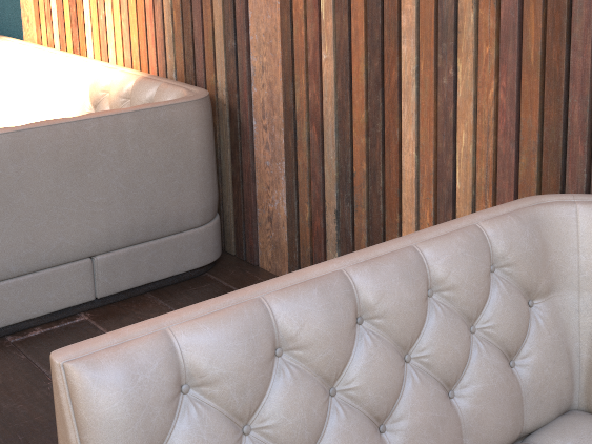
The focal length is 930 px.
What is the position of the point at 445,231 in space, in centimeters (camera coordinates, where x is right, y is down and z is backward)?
(40, 3, -249)

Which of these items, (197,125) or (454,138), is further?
(197,125)

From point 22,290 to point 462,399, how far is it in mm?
2172

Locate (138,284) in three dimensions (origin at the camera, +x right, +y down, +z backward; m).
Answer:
(-0.70, 0.27, -4.28)

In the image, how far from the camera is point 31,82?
18.9 ft

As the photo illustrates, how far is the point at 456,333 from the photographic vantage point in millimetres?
2396

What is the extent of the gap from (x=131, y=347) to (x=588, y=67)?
64.7 inches

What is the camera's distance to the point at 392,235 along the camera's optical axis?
371 centimetres

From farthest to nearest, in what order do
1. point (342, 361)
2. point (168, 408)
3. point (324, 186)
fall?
point (324, 186) > point (342, 361) > point (168, 408)

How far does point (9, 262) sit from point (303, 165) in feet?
4.15

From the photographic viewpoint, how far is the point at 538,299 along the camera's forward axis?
103 inches

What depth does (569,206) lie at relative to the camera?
2679 millimetres

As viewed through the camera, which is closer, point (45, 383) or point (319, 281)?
point (319, 281)

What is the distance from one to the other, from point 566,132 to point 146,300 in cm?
214

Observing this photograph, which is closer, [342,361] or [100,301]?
[342,361]

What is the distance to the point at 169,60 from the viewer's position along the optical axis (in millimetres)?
4833

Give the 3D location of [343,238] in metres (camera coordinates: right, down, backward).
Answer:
(0.20, 0.07, -3.97)

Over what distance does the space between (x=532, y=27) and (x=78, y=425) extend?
185 centimetres

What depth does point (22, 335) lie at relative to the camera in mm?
3997

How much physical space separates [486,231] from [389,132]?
1.12 metres

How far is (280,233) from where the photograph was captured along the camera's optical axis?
173 inches

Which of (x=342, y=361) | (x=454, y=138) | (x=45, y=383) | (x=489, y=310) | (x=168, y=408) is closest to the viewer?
(x=168, y=408)

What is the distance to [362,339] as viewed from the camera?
2.25 m
